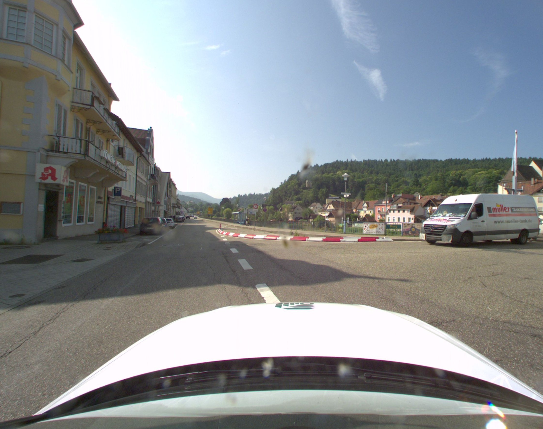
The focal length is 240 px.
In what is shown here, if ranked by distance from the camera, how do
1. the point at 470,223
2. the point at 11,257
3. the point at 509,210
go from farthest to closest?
the point at 509,210
the point at 470,223
the point at 11,257

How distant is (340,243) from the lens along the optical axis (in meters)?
12.0

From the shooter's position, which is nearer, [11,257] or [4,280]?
[4,280]

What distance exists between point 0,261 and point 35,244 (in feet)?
12.2

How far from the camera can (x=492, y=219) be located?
34.6 ft

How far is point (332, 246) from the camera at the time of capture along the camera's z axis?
11041 millimetres

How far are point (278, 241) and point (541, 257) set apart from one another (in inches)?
421

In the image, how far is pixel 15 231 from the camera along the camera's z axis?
11.0 m

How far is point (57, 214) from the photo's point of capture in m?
12.8

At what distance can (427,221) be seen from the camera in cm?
1135

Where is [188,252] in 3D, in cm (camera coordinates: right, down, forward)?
(-330, 149, 987)

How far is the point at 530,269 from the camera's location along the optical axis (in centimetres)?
569

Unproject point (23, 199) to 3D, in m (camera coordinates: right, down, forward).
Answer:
(-10.53, -0.65, 11.05)

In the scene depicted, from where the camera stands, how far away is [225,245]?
12.1 metres

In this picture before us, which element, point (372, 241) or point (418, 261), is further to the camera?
point (372, 241)

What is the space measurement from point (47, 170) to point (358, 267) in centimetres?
1330

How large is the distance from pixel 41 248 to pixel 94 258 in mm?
3053

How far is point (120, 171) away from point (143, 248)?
10007 millimetres

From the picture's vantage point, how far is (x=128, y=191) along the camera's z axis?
2687cm

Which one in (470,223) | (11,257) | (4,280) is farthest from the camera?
(470,223)

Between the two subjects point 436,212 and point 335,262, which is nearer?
point 335,262

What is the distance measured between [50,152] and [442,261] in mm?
17043

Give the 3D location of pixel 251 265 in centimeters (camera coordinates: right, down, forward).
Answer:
(-57, 151, 715)
